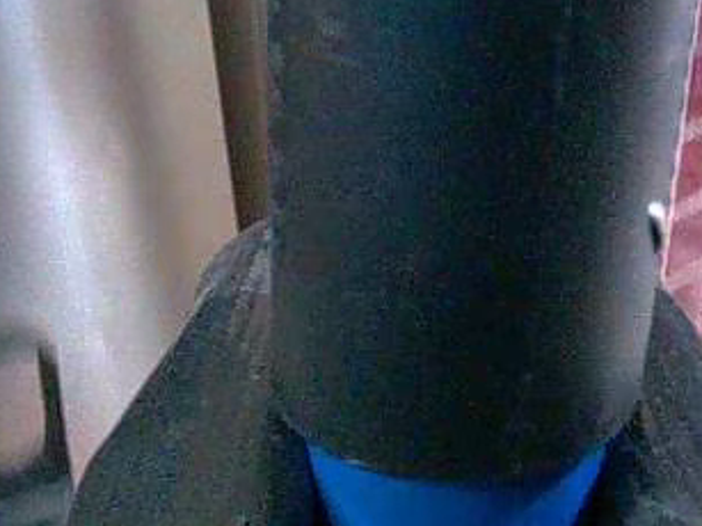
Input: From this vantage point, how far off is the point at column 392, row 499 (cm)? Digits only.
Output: 6.0
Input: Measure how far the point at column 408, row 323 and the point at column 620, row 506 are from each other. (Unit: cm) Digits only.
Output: 2.0
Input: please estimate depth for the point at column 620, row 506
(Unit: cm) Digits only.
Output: 6.3
